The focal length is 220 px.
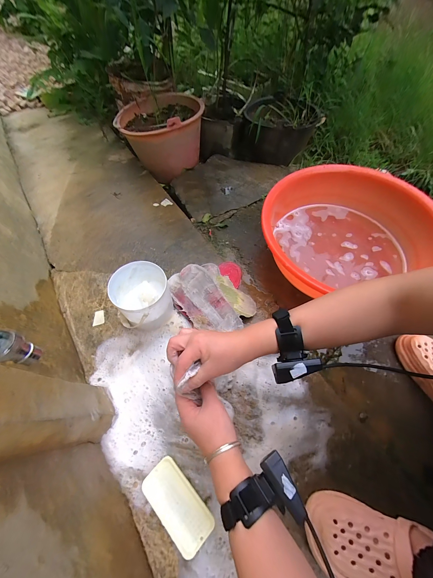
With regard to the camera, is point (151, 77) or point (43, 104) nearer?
point (151, 77)

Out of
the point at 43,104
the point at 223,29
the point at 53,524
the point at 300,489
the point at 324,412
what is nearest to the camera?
the point at 53,524

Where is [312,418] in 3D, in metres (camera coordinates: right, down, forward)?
(0.209, 0.281, 0.479)

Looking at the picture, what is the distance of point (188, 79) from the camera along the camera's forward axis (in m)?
1.27

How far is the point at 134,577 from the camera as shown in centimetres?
31.7

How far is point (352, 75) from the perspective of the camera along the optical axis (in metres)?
1.04

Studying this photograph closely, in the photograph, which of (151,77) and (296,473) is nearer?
(296,473)

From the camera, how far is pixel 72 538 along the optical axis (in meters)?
0.26

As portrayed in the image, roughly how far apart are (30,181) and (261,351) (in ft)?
3.68

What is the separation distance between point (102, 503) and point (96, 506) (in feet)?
0.07

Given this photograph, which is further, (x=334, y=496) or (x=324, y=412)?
(x=324, y=412)

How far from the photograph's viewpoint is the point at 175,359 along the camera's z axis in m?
0.35

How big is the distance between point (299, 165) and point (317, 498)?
1.12m

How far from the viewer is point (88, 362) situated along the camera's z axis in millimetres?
519

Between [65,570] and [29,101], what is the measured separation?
188.9 cm

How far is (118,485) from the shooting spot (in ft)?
1.31

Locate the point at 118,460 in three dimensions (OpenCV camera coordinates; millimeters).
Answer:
(-186, 326, 420)

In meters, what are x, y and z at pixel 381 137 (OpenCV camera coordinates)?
(0.830, -0.762, 1.109)

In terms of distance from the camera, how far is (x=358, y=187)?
69.9 centimetres

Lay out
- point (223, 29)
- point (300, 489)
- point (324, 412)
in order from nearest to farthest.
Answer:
point (300, 489)
point (324, 412)
point (223, 29)

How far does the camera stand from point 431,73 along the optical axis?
48.05 inches

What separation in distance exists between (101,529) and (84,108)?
63.74 inches

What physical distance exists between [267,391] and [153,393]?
0.25 m
